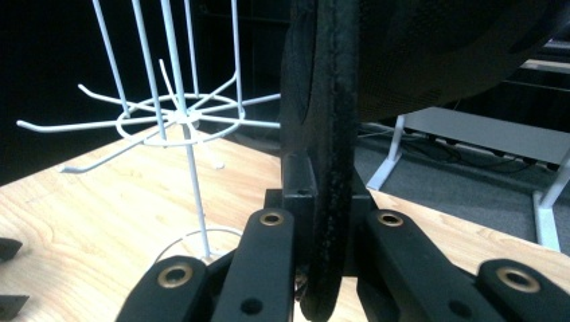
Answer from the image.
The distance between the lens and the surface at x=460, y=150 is 2.03 meters.
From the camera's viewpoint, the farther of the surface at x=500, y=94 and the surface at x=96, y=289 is the surface at x=500, y=94.
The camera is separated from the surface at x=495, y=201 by 1.56 meters.
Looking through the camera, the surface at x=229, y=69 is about 1.59 meters away.
